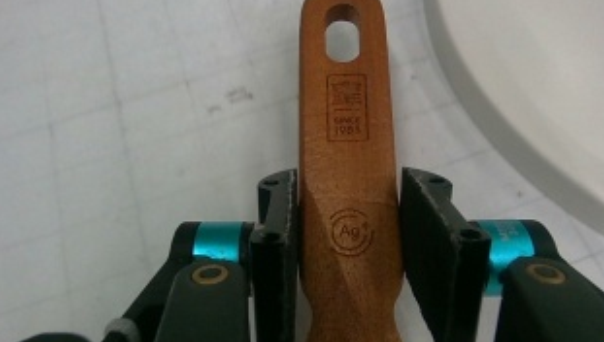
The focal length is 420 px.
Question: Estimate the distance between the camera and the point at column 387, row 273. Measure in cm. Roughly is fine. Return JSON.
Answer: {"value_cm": 9}

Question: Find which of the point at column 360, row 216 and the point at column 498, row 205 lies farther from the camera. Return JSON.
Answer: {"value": "point at column 498, row 205"}

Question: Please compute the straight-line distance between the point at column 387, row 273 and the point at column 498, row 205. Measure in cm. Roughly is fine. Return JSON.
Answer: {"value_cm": 6}

